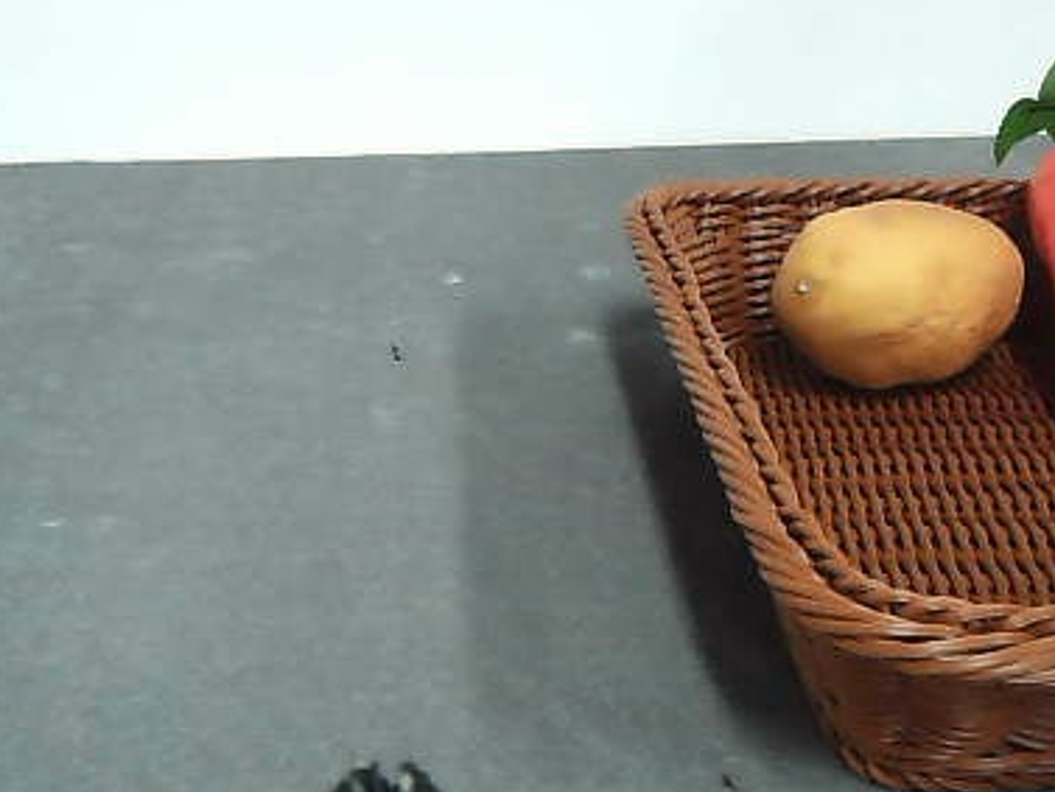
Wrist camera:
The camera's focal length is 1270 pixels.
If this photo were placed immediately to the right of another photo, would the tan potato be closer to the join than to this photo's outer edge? no
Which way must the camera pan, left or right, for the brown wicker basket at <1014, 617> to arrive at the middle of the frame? right
